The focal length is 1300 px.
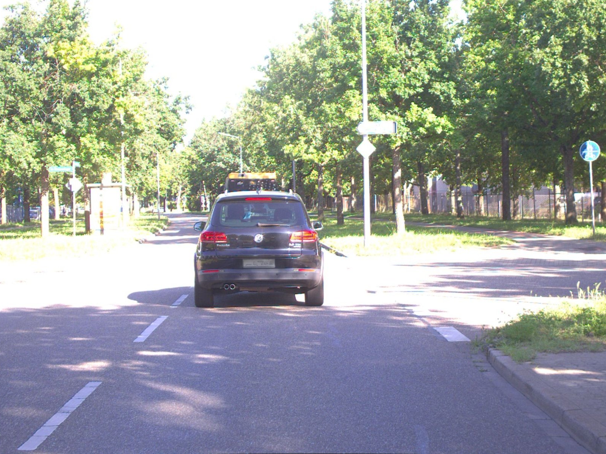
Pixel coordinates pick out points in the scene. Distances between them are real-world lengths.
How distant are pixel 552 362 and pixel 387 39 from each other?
3302 cm

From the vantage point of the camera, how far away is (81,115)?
4679 centimetres

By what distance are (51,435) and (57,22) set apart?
130 ft

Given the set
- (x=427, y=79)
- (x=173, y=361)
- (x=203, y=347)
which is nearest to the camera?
(x=173, y=361)

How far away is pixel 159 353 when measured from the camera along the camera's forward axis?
13086mm

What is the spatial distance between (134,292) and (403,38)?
69.8 feet

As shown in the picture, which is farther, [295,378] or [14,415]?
[295,378]

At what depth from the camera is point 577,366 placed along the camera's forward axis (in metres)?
11.4

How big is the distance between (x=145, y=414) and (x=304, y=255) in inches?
316

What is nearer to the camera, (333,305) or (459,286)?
(333,305)

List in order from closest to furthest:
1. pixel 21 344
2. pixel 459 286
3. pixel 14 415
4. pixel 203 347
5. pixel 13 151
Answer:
pixel 14 415 < pixel 203 347 < pixel 21 344 < pixel 459 286 < pixel 13 151

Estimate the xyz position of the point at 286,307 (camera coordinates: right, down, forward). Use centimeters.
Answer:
(-23, 113, 1838)

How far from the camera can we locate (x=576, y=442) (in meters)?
8.56

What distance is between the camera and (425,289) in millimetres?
21782

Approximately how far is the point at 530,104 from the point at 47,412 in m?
42.5

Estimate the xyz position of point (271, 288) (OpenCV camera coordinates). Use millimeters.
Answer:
(-419, 812, 17317)

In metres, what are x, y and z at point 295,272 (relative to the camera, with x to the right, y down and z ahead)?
(-0.09, 0.61, 17.34)

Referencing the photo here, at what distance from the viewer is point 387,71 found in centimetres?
4243

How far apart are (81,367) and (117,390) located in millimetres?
1635

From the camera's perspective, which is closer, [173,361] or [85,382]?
[85,382]

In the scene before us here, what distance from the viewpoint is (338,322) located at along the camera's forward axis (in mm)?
16207

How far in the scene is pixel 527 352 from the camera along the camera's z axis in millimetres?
12348

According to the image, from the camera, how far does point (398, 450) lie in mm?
8228
